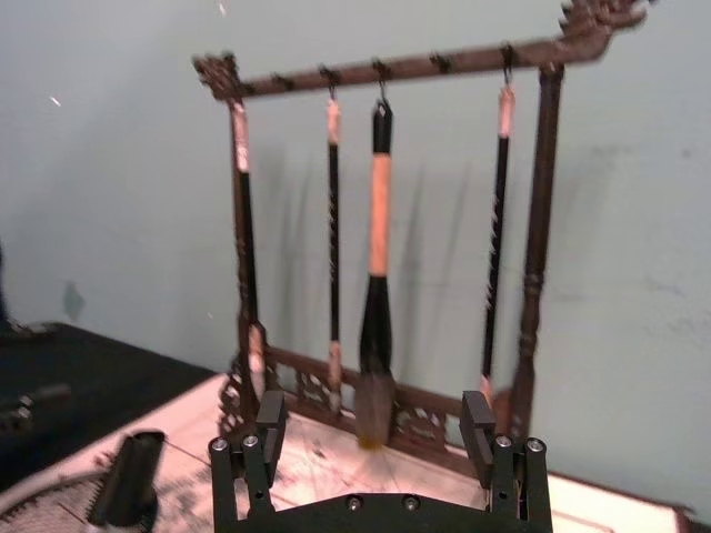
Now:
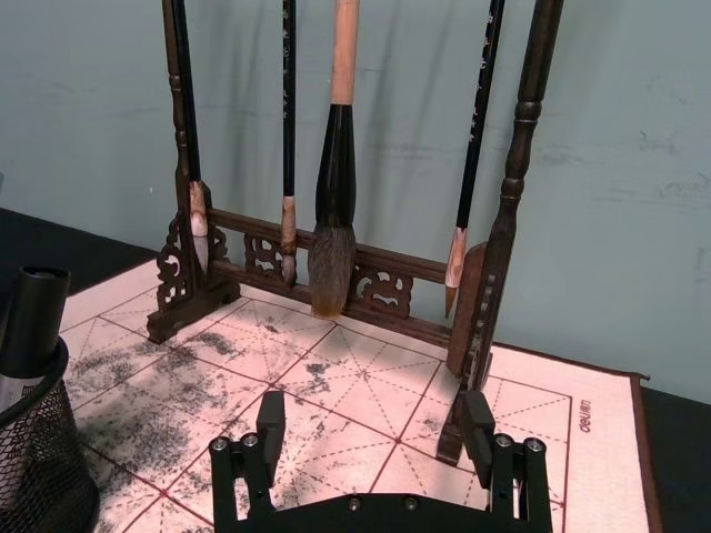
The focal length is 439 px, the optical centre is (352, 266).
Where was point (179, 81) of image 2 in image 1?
[245, 246]
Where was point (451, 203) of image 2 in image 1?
[480, 334]
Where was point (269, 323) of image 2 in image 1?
[317, 448]
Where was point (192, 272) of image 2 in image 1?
[249, 401]
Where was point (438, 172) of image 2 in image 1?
[466, 307]
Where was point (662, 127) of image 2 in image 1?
[663, 272]
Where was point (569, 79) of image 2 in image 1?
[574, 232]
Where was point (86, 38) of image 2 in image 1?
[164, 194]
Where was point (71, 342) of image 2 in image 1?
hidden
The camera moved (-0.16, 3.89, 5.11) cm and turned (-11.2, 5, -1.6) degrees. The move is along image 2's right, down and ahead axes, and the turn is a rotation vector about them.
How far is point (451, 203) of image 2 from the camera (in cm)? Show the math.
Match in image 1: (480, 334)
Lens distortion: small
Without the rotation = (480, 334) rotated by (11.2, -5, 1.6) degrees = (437, 250)
Parallax in y = 250 - 203 = 47 px
Pixels from centre = 250 - 266 = -16 px
Depth = (focal length * move down - pixels from centre * move ahead) / parallax = (439 * 3.89 - (-16) * 5.11) / 47 = (1707.71 - (-81.76)) / 47 = 1789.47 / 47 = 38.1 cm
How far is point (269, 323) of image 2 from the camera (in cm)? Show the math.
Match in image 1: (317, 448)
Lens distortion: small
Without the rotation = (317, 448) rotated by (11.2, -5, 1.6) degrees = (277, 354)
Parallax in y = 354 - 323 = 31 px
Pixels from centre = 354 - 266 = 88 px
Depth = (focal length * move down - pixels from centre * move ahead) / parallax = (439 * 3.89 - 88 * 5.11) / 31 = (1707.71 - 449.68) / 31 = 1258.03 / 31 = 40.6 cm
